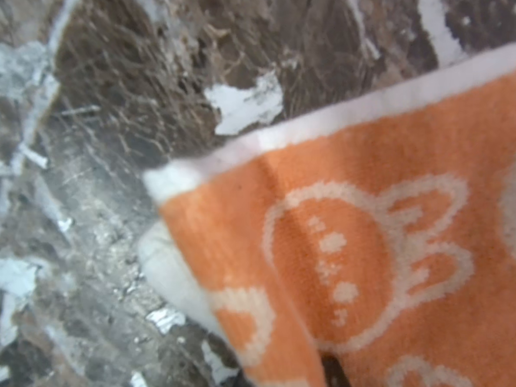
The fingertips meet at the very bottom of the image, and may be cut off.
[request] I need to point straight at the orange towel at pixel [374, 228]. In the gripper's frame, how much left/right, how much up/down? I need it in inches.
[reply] 1.0 in right; 1.7 in up
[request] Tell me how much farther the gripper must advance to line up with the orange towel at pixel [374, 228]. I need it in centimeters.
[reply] 1.2 cm
